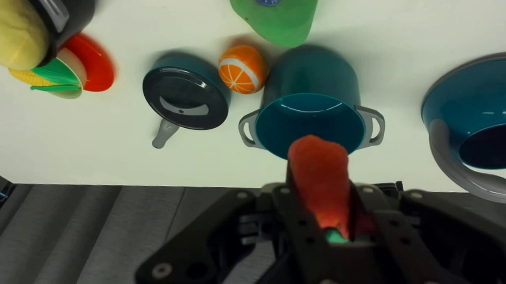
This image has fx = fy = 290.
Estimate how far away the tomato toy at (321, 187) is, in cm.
14.2
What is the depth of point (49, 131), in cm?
55.3
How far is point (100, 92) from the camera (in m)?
0.435
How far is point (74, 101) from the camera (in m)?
0.462
